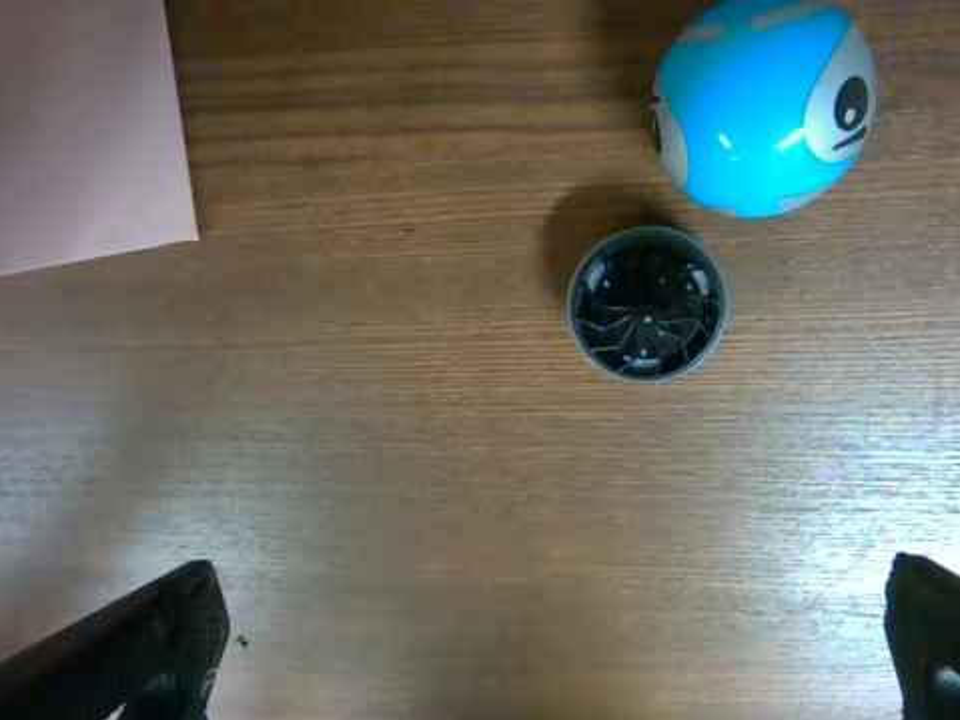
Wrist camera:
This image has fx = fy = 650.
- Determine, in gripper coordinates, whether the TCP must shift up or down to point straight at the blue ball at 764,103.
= up
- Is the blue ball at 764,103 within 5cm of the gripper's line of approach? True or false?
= False
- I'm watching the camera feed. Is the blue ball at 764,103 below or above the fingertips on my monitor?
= Above
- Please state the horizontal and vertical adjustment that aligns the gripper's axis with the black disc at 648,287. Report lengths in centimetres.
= right: 3.5 and up: 0.5
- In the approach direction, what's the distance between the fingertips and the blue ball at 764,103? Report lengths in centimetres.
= 10.3
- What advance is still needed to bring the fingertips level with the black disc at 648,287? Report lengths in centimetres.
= 12.8
